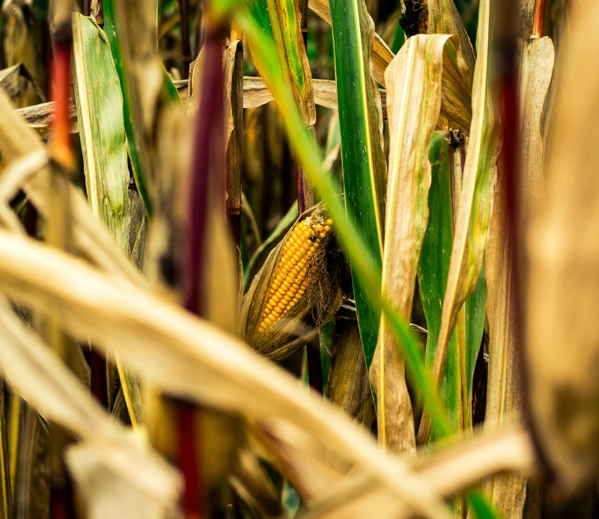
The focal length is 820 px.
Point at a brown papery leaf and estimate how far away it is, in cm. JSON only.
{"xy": [406, 217], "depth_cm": 78.4}
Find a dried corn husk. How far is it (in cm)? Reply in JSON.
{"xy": [302, 310], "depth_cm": 108.0}
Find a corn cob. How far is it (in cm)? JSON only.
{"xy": [293, 268], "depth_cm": 104.7}
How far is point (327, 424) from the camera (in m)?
0.55
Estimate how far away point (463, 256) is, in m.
0.78
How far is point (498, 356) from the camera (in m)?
0.86
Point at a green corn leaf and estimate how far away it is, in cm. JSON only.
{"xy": [102, 148], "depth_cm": 94.2}
